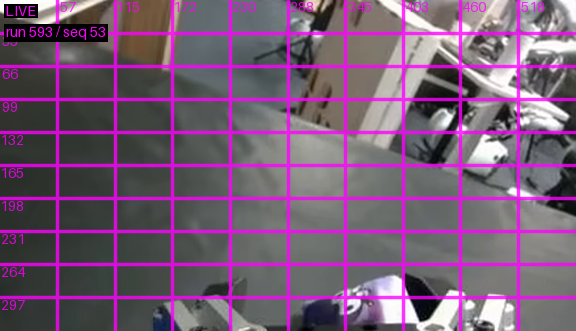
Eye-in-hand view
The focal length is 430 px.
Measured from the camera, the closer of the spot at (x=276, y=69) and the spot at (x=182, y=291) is the spot at (x=182, y=291).
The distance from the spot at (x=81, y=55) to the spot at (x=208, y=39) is 9.7 feet.
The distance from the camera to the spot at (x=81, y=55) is 1.6 feet.
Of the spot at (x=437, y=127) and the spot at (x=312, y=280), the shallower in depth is the spot at (x=312, y=280).
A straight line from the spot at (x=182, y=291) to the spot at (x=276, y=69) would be 10.3 feet long.
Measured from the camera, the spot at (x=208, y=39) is 10.9 feet away.
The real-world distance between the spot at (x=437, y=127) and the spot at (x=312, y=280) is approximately 9.5 feet.
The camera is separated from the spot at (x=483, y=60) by 5.2 feet.
